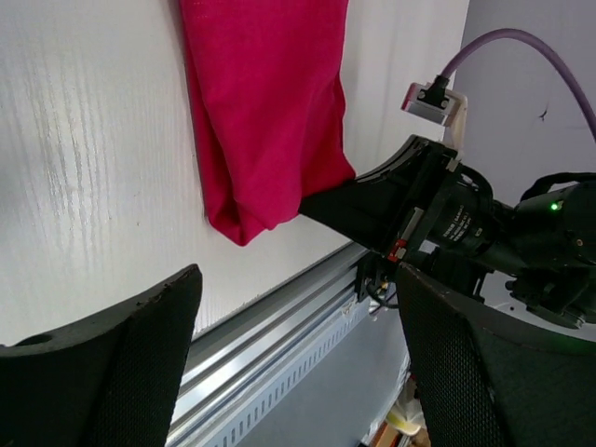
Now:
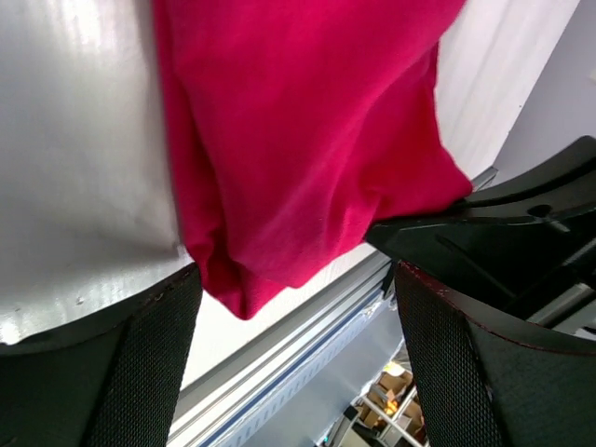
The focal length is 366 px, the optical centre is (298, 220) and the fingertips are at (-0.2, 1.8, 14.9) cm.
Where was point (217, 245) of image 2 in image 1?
[225, 198]
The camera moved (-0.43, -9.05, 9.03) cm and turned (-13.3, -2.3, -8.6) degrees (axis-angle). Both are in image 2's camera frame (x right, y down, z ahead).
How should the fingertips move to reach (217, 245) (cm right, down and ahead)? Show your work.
Match in image 1: (225, 198)
Lens distortion: small
Corrected for the turn = (225, 198) rotated by (13.3, 2.3, 8.6) degrees = (248, 100)
Parallax in y = 100 - 245 = -145 px
Pixels from centre = 100 - 220 = -120 px
Depth = (focal length * move down - pixels from centre * move ahead) / parallax = (366 * (-9.05) - (-120) * 9.03) / (-145) = (-3312.3 - (-1083.6)) / (-145) = -2228.7 / (-145) = 15.4 cm
Right of the camera = (x - centre x) * depth / focal length = (217 - 298) * 15.4 / 366 = -3.4 cm
Down from the camera = (y - centre y) * depth / focal length = (245 - 220) * 15.4 / 366 = 1.1 cm
Offset = (right, down, depth) - fingertips = (-3.4, 1.1, 15.4) - (-0.2, 1.8, 14.9) = (-3.2, -0.7, 0.5) cm
Between the fingers? maybe
